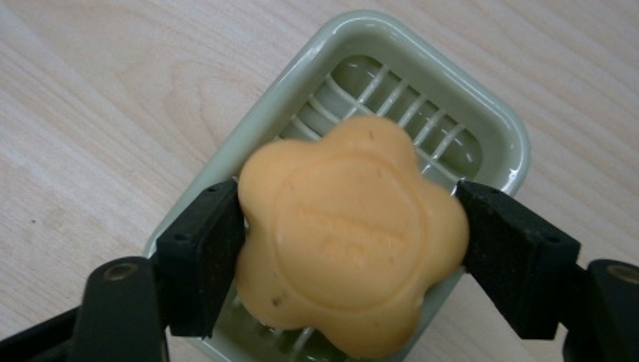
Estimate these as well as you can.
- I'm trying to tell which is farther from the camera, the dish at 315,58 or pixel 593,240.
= pixel 593,240
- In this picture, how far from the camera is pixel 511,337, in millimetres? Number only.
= 135
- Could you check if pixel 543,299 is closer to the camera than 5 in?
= yes
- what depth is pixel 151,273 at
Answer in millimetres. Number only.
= 63
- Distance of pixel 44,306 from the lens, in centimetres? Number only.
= 12.4
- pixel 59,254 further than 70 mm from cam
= yes
